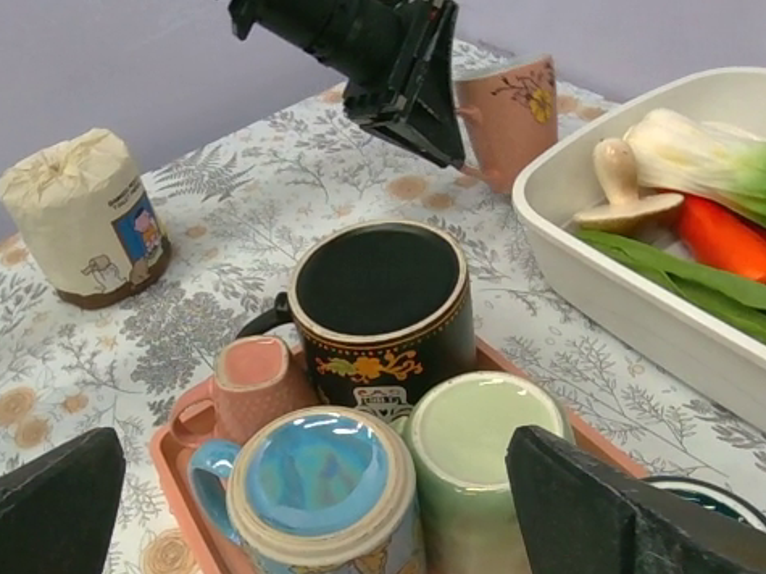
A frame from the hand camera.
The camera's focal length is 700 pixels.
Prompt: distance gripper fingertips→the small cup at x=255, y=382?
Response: 238 mm

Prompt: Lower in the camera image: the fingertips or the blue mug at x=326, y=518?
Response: The blue mug at x=326, y=518

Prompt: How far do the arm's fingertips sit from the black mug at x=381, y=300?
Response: 239 mm

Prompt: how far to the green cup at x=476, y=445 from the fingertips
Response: 200 mm

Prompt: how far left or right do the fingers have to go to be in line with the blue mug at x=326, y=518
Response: Right by 4 mm

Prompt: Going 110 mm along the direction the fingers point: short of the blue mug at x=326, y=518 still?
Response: Nope

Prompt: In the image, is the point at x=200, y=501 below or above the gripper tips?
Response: Below

